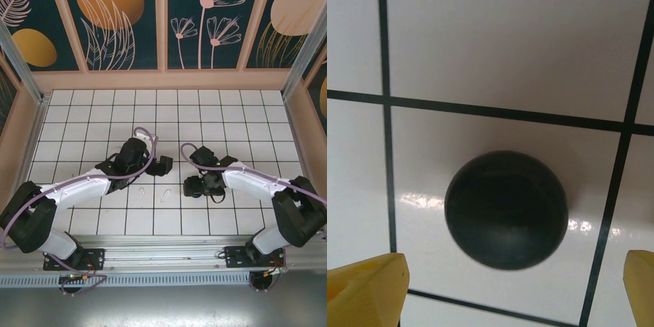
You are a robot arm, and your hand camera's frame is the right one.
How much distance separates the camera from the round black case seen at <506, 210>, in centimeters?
10.2
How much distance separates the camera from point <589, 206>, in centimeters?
11.0
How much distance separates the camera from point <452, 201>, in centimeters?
10.7
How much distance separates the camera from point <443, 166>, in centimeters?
12.1
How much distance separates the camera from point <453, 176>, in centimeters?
12.2
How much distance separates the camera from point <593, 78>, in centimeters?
9.7
